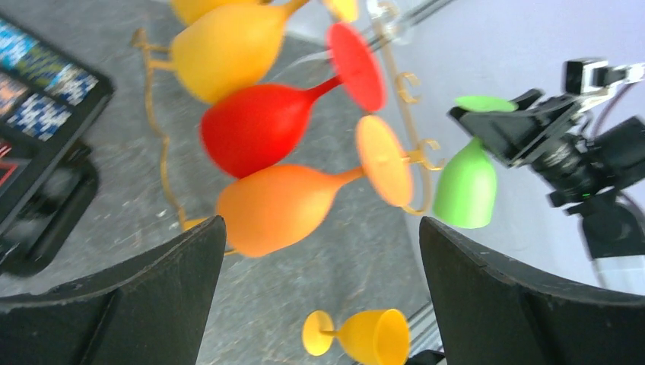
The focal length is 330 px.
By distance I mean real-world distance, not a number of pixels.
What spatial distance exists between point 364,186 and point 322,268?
0.804 feet

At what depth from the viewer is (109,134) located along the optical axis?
43.6 centimetres

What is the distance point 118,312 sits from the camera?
71 millimetres

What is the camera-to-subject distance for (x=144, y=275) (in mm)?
83

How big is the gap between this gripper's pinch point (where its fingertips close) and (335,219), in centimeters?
55.2

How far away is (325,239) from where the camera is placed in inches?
26.15

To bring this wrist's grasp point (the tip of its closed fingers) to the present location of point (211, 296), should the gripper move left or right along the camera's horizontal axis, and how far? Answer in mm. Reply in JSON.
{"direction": "left", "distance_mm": 45}

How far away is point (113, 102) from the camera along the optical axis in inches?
17.75

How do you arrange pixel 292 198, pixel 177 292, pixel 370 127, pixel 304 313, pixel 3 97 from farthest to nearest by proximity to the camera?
pixel 304 313
pixel 3 97
pixel 292 198
pixel 370 127
pixel 177 292

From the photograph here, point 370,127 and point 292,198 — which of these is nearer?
point 370,127

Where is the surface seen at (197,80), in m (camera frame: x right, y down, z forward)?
(-0.126, -0.099, 0.316)

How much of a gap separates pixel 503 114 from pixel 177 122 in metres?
0.46

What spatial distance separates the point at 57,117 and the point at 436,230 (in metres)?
0.41

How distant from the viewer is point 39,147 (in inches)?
13.26

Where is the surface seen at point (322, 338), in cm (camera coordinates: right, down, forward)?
(-0.9, 28.1, 59.3)

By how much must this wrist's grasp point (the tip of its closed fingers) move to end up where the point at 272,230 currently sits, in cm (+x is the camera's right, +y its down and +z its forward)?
(-4.6, 2.2, 14.0)

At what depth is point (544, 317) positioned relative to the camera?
0.06 meters

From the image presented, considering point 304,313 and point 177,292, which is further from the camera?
point 304,313

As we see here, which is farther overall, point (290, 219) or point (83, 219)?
point (83, 219)

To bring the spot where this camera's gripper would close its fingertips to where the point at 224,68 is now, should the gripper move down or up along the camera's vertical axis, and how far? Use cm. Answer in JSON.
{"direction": "up", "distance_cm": 12.5}

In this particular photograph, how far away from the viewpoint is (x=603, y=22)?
0.61 meters

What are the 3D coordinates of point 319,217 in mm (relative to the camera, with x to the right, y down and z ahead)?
(-7, 30, 297)

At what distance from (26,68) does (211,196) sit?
0.858 ft

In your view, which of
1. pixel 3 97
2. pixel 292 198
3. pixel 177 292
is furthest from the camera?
pixel 3 97

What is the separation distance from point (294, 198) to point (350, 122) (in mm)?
574

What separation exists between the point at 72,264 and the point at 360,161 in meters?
0.59

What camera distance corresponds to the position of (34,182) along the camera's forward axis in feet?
1.07
